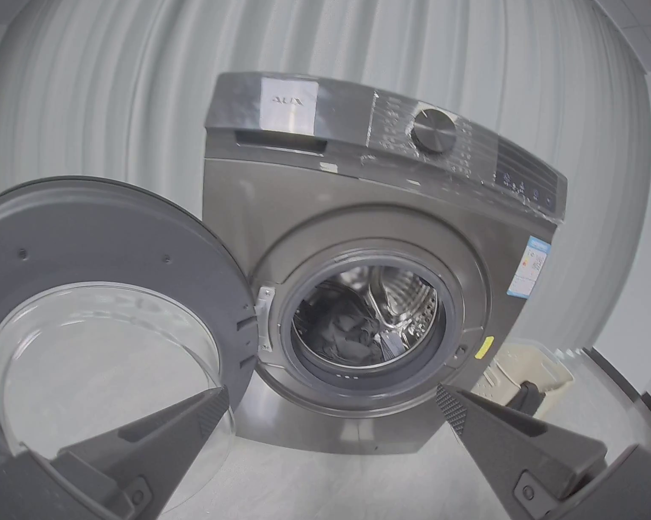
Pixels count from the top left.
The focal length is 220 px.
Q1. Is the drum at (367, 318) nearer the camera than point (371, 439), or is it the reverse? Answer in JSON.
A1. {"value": "point (371, 439)"}

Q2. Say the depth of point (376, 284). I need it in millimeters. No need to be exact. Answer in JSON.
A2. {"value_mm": 643}

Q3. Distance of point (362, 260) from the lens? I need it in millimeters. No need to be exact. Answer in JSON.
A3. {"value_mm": 315}

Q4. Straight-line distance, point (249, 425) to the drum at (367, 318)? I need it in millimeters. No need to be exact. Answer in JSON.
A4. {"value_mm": 462}

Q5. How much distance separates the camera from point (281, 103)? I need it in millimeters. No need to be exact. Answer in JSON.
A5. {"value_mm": 241}

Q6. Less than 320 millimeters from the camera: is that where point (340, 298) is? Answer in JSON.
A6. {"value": false}

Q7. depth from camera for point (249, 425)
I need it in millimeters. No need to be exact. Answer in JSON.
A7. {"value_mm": 470}

